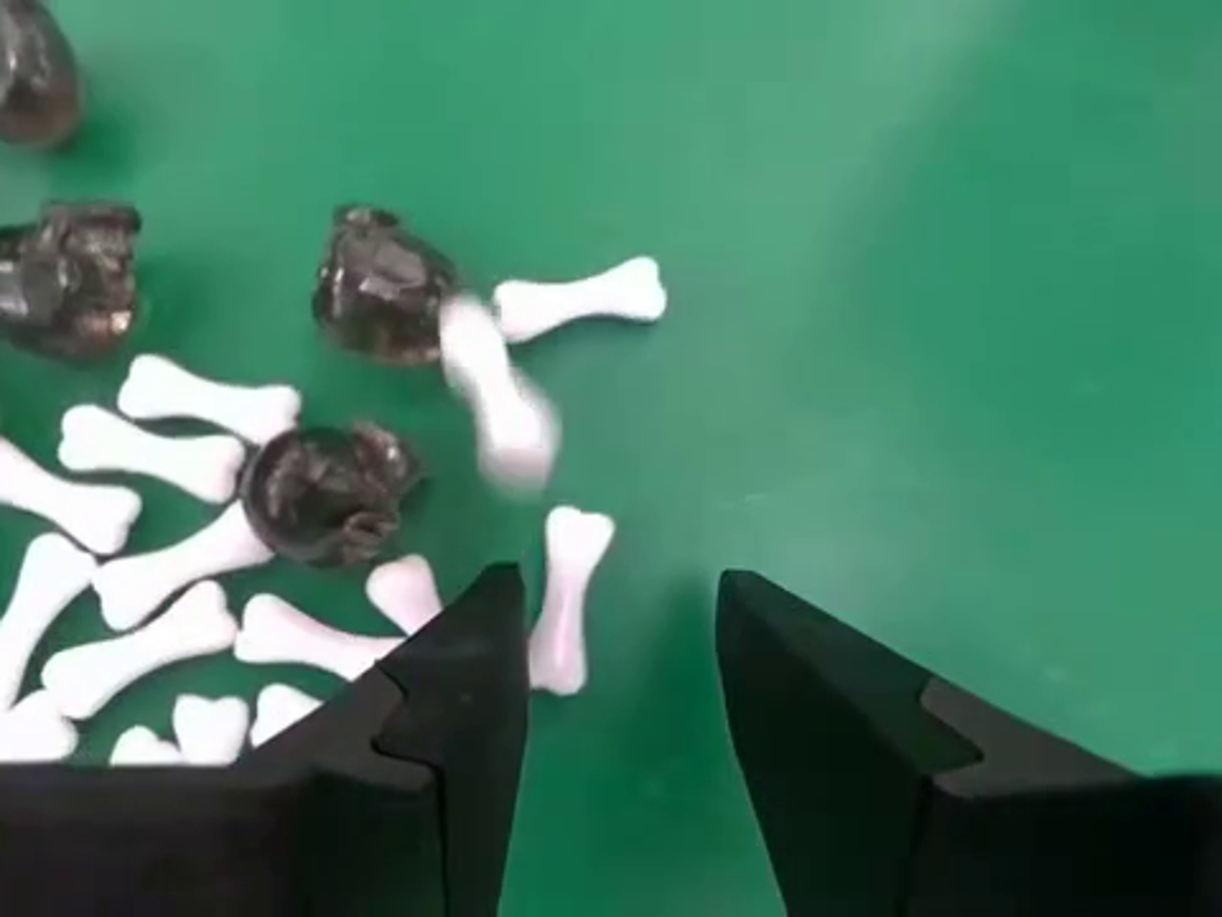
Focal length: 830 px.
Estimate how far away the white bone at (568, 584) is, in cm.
11.5
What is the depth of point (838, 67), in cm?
13.5
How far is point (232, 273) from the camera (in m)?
0.12
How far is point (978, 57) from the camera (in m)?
0.14
